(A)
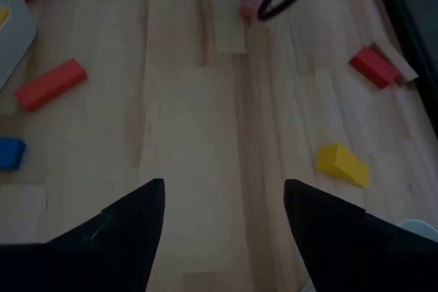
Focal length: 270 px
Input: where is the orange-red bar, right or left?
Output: Left.
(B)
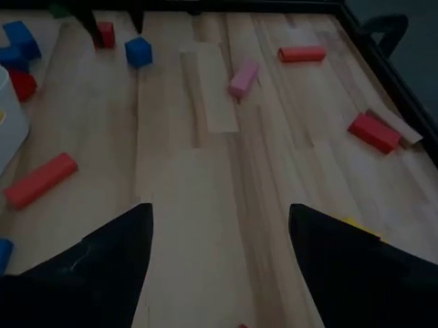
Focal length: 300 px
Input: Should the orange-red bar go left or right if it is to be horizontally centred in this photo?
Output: Left.
